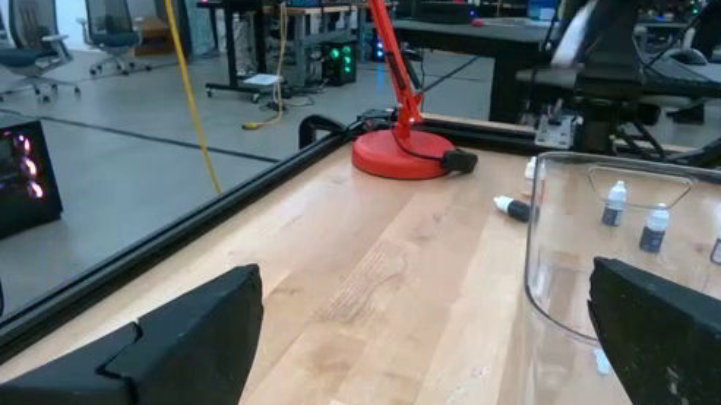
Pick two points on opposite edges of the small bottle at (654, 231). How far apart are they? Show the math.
Physical span ≈ 4.9 cm
Endpoints: (647, 252), (663, 205)
Span in the image = √((663 − 647)² + (252 − 205)²) = 50 px
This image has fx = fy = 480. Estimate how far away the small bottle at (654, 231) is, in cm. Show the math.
Distance = focal length × physical span / span in the image = 480 × 4.9 / 50 = 47.0 cm
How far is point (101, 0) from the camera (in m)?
4.89
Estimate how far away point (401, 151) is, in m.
0.64
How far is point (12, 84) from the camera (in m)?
4.10
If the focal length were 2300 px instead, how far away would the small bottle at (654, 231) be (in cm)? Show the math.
Distance = focal length × physical span / span in the image = 2300 × 4.9 / 50 = 225.4 cm
